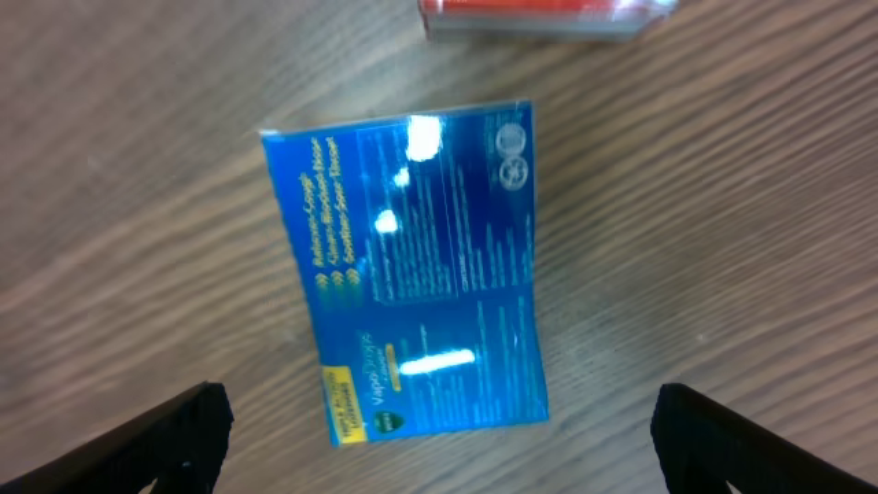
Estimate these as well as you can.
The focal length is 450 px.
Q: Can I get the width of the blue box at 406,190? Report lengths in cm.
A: roughly 7.2 cm
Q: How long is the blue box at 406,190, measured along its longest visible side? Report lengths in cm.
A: roughly 10.7 cm
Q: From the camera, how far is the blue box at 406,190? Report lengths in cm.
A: roughly 13.4 cm
